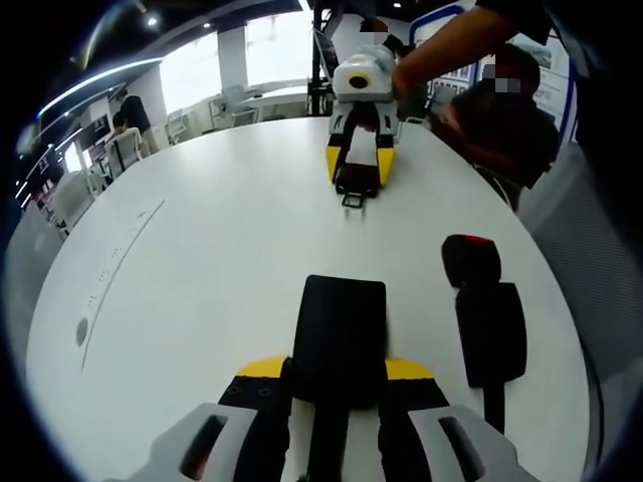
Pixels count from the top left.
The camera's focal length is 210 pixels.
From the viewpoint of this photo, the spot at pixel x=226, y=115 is 278.5 cm away.
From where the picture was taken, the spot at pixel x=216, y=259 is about 18.3 cm away.
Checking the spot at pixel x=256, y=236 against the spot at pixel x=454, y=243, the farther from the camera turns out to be the spot at pixel x=256, y=236.
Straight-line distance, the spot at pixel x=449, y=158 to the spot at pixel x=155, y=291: 51.5 cm.
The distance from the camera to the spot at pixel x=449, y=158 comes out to 34.9 cm.
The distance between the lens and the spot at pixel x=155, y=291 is 15.6 cm.
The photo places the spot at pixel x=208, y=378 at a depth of 11.2 cm.
